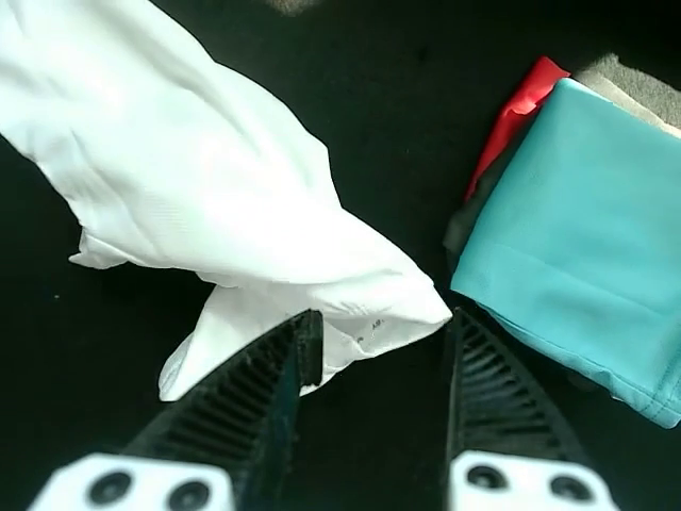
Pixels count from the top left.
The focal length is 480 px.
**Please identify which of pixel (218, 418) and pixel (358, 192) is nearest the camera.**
pixel (218, 418)

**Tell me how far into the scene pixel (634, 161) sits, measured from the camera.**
around 26.7 cm

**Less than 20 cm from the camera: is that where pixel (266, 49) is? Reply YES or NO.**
NO

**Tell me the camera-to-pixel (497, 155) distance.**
around 30.1 cm

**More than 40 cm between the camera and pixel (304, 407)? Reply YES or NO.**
NO

